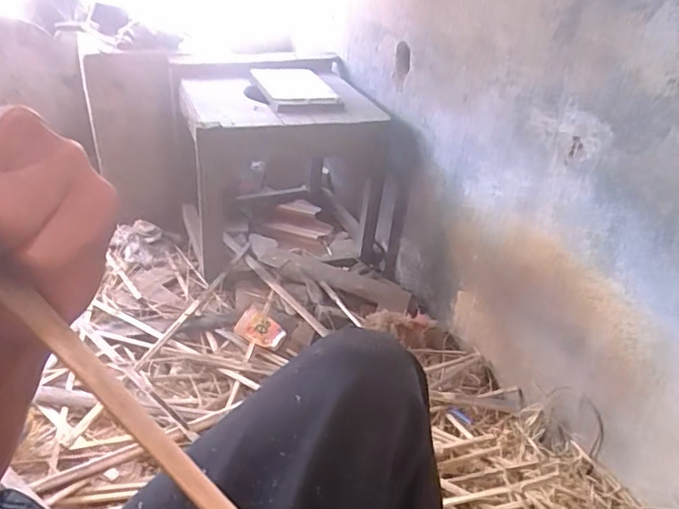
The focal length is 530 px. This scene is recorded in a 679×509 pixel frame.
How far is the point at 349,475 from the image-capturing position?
1.136ft

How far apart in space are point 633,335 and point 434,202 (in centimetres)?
55.2

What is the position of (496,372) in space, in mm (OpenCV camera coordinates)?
(318, 238, 1064)

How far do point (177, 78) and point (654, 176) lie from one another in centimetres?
121.3

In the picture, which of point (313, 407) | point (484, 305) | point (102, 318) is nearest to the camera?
point (313, 407)

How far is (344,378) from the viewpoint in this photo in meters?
0.364

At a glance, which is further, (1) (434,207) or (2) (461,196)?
(1) (434,207)

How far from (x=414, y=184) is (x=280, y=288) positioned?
41.6 cm

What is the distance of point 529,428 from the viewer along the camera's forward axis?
0.934m

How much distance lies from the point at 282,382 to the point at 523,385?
0.751 meters

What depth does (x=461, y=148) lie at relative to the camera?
107.5 centimetres

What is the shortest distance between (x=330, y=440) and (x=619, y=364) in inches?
24.10

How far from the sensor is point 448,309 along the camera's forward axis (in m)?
1.211

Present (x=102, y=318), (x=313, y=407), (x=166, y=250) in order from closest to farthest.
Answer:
(x=313, y=407) < (x=102, y=318) < (x=166, y=250)

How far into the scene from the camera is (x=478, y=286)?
109.4 cm

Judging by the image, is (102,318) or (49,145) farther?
(102,318)

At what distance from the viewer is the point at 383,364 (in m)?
0.373

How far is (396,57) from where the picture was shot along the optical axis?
51.27 inches

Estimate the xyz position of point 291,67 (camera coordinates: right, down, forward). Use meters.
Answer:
(-0.138, -0.536, 1.520)

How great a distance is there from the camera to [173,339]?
3.687ft

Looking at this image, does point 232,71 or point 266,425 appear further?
point 232,71

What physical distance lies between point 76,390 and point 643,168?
3.225ft

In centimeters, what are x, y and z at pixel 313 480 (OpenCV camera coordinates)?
(-1.7, 14.7, 34.3)
